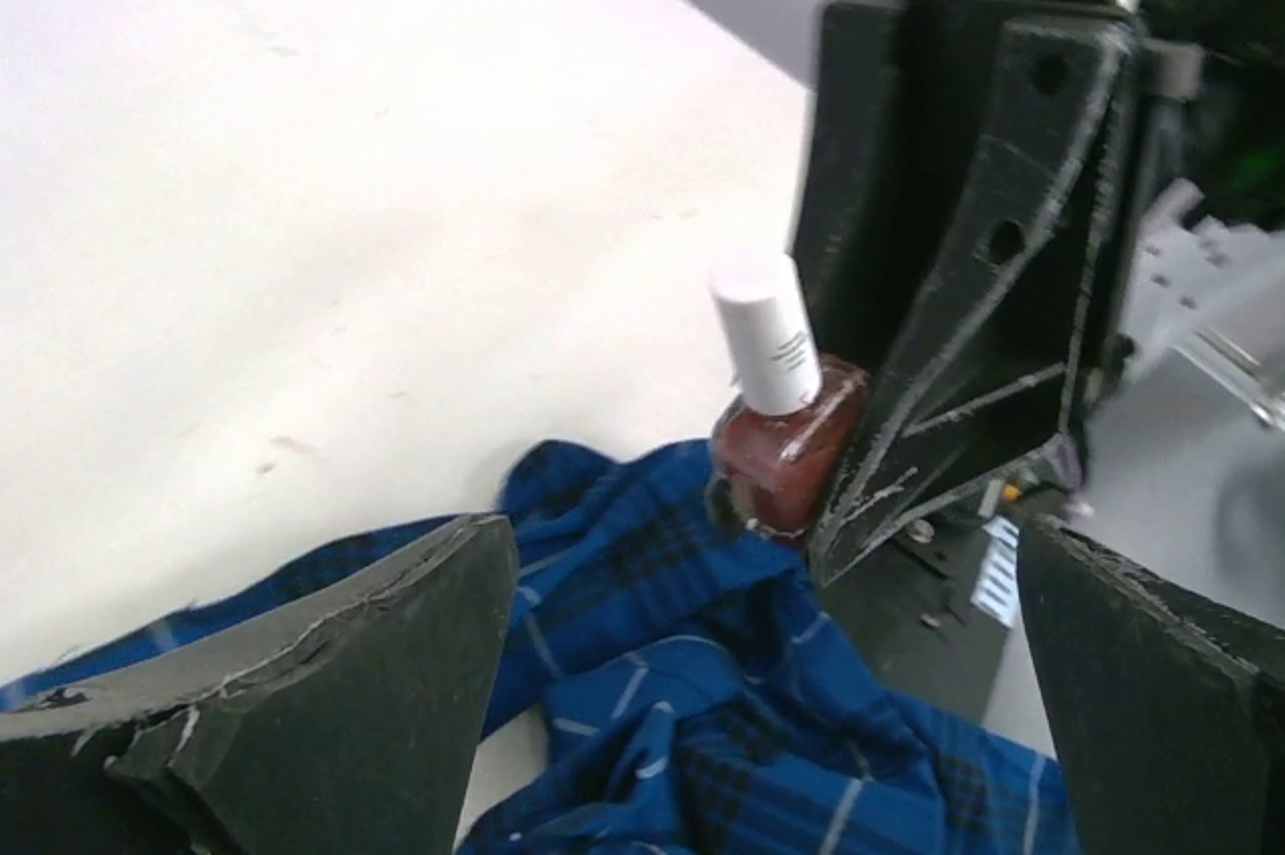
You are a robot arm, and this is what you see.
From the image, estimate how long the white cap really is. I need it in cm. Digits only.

3.3

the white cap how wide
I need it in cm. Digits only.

1.6

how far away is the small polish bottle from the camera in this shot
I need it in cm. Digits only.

17.7

